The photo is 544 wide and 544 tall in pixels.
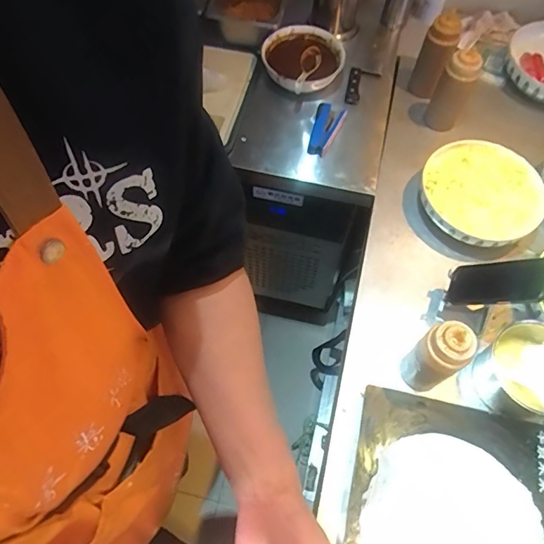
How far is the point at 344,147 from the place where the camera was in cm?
95.2

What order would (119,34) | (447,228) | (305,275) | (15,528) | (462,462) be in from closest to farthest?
1. (119,34)
2. (15,528)
3. (462,462)
4. (447,228)
5. (305,275)

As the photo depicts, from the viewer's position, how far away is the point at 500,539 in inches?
25.52

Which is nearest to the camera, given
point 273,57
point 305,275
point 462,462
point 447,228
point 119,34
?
point 119,34

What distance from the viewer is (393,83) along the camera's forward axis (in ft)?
3.418

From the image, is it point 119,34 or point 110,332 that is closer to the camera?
point 119,34

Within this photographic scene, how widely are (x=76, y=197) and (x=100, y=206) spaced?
15 mm

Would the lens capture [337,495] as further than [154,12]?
Yes

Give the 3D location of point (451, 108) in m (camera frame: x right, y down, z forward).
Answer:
(0.437, -0.397, 1.160)

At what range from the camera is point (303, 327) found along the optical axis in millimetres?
1599

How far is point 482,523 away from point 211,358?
0.479 metres

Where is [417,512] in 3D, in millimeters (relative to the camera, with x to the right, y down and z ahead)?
(203, 335, 665)

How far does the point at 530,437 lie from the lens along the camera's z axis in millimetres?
709

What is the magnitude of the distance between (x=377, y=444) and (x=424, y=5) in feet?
3.278

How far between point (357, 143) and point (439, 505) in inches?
26.00

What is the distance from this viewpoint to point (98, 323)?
1.043ft

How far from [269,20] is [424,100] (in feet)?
1.225

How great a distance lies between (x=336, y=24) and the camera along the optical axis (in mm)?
1087

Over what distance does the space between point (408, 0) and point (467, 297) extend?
2.480 ft

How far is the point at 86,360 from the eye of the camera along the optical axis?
320mm

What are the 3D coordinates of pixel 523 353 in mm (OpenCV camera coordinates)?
(409, 133, 773)

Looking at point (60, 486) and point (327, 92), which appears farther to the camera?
point (327, 92)

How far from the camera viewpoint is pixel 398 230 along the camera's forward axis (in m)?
0.891
